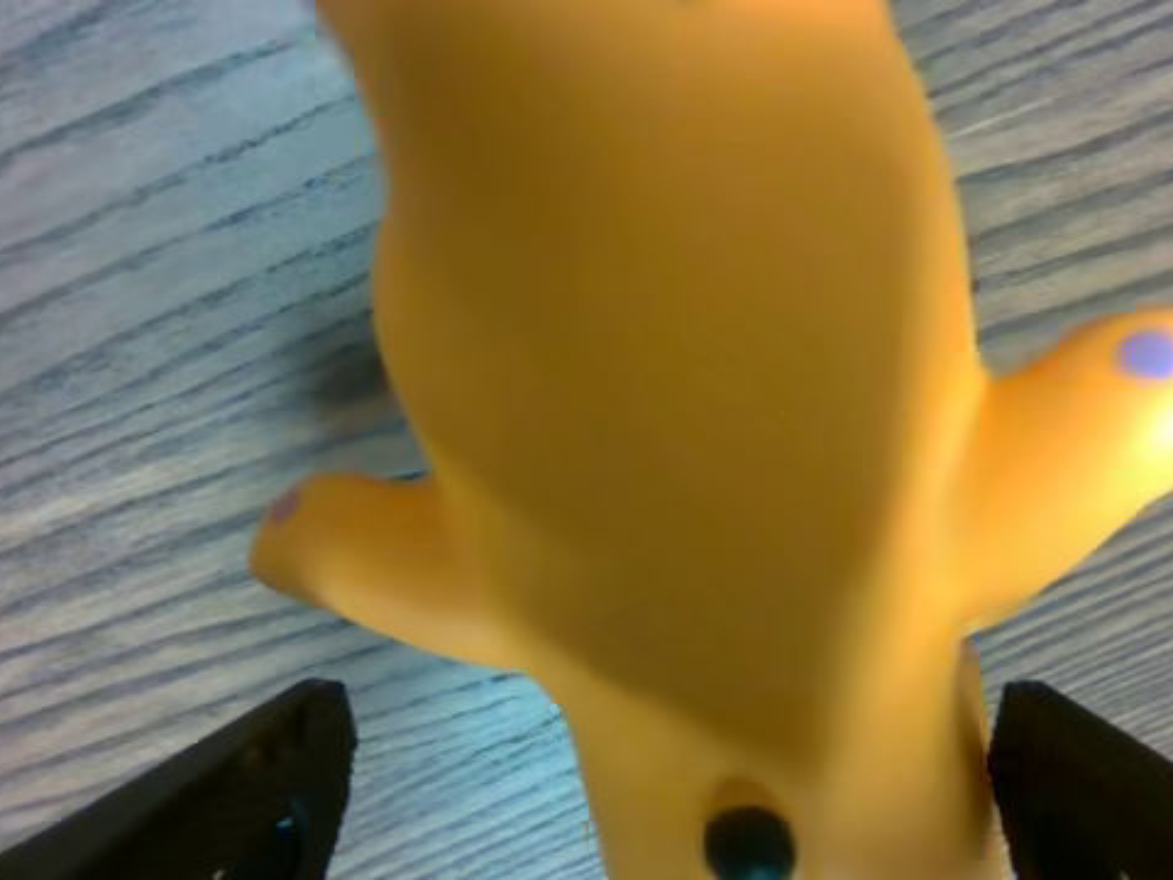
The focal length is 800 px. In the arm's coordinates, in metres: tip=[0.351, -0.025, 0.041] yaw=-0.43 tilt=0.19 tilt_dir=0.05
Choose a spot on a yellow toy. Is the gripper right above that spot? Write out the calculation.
Yellow toy: at (670, 367)
Going straight down, the gripper lands at: (658, 727)
Gap right in the picture ≈ 0.001 m
Gap up in the picture ≈ 0.044 m
Picture right, in the arm's axes = (cos(yaw), sin(yaw)) = (cos(-0.43), sin(-0.43)) = (0.909, -0.417)
Picture up, in the arm's axes = (-sin(yaw), cos(yaw)) = (0.417, 0.909)
Move = gap right · picture right + gap up · picture up = 0.001 · (0.909, -0.417) + 0.044 · (0.417, 0.909) = (0.019, 0.040) m
Goal = tip + move = (0.351, -0.025) + (0.019, 0.040) = (0.370, 0.015) m
Distance to move = √(0.019² + 0.040²) = 0.044 m
Lined up (within 0.02 m)? 0.044 ≥ 0.02, so no
